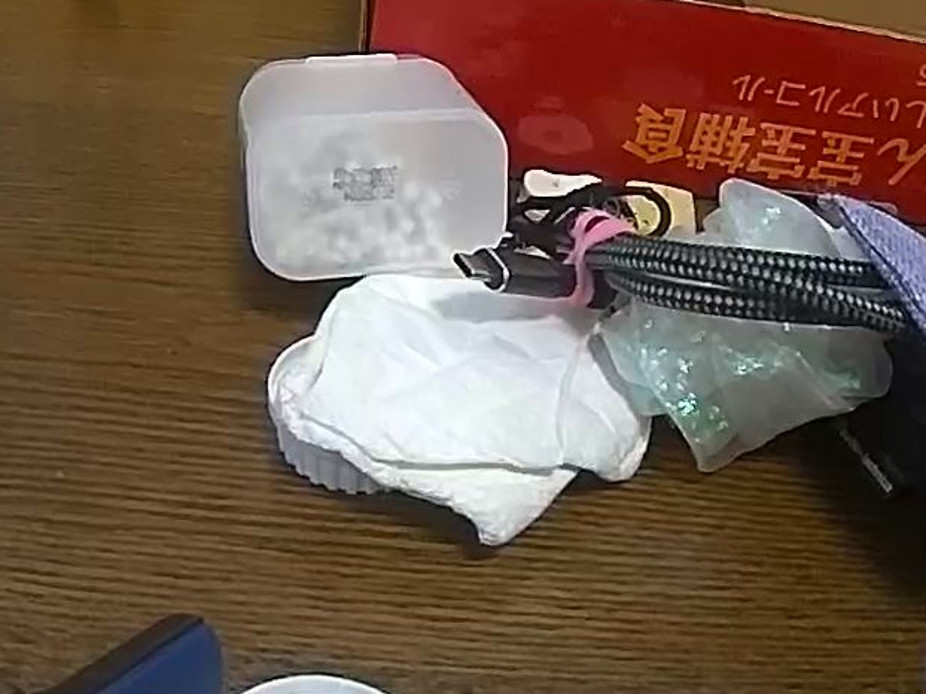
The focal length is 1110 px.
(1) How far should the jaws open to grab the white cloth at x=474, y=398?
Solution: approximately 77 mm
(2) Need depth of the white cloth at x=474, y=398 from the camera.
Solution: approximately 234 mm
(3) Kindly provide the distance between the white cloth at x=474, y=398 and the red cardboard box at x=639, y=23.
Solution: approximately 152 mm
